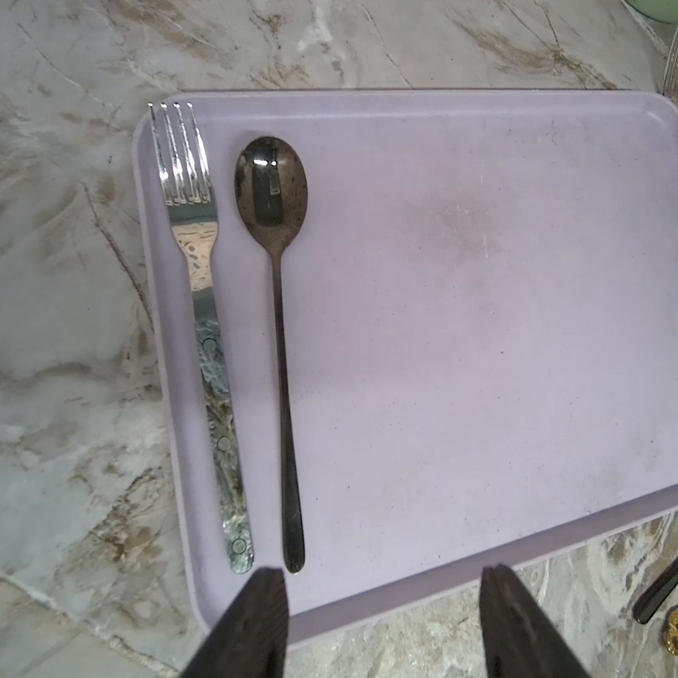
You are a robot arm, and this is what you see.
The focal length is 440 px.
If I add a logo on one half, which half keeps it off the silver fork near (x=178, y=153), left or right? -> right
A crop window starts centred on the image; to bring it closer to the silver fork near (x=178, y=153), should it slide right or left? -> left
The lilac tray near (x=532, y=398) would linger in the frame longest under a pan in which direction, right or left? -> right
